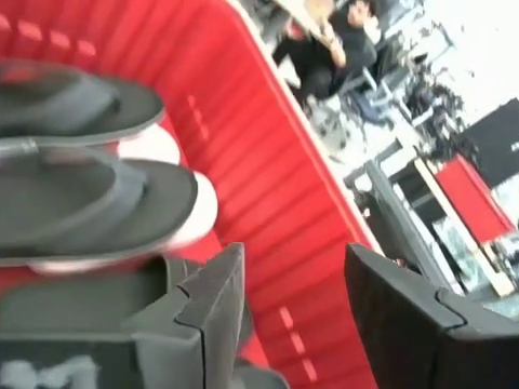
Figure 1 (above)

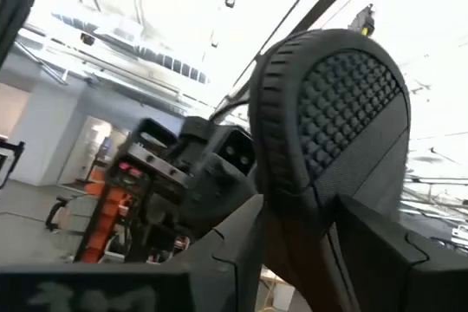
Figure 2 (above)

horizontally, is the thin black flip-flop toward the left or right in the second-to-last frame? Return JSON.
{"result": "left"}
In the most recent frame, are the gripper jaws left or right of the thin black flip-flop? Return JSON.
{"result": "left"}
